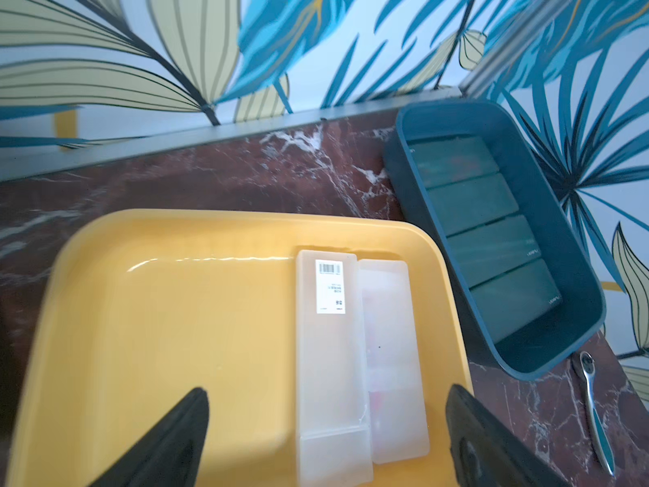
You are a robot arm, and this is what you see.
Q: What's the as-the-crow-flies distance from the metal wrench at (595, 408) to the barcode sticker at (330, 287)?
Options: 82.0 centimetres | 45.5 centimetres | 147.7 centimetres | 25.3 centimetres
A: 45.5 centimetres
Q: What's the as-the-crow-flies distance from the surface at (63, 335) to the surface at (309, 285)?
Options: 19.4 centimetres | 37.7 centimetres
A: 19.4 centimetres
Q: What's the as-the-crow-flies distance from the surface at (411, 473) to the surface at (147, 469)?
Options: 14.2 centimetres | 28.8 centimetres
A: 28.8 centimetres
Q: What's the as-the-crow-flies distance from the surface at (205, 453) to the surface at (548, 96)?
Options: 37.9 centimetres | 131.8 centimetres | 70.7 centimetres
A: 70.7 centimetres
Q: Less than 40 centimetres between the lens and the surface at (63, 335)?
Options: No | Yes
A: Yes
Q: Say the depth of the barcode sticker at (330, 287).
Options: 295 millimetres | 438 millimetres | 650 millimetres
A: 295 millimetres
